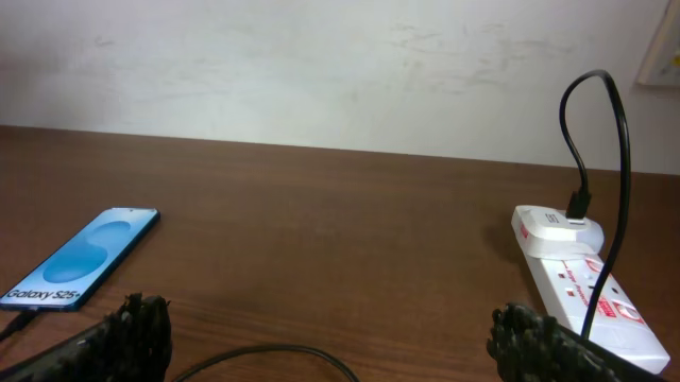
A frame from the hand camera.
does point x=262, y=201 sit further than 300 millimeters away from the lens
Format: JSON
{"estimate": true}
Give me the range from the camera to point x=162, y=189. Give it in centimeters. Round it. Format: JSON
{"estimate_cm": 50}
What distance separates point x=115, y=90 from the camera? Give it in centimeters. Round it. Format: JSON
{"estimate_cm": 66}
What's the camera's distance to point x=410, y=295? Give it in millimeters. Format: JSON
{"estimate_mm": 327}
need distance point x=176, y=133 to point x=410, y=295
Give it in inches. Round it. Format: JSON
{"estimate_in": 22}
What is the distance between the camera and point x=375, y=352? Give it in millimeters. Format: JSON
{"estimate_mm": 274}
